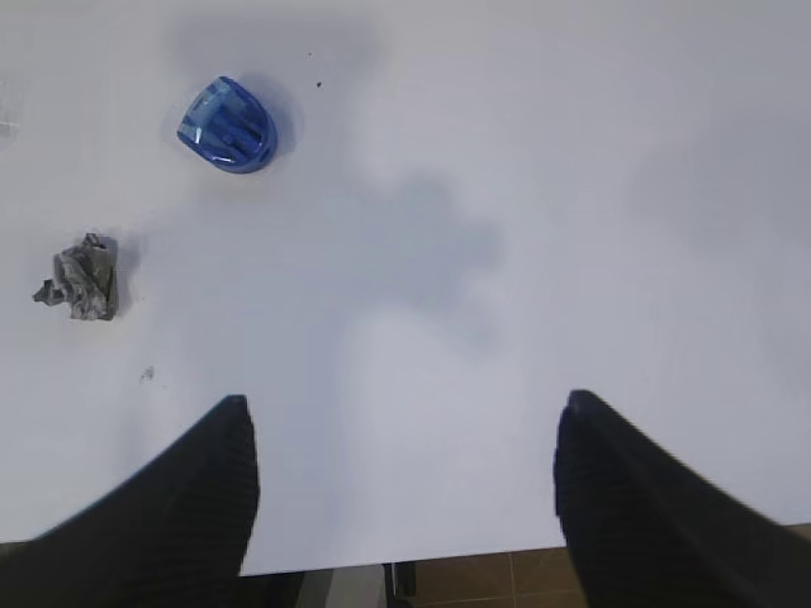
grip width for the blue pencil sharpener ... 4.2 cm
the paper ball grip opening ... 3.0 cm
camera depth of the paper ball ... 27.5 cm
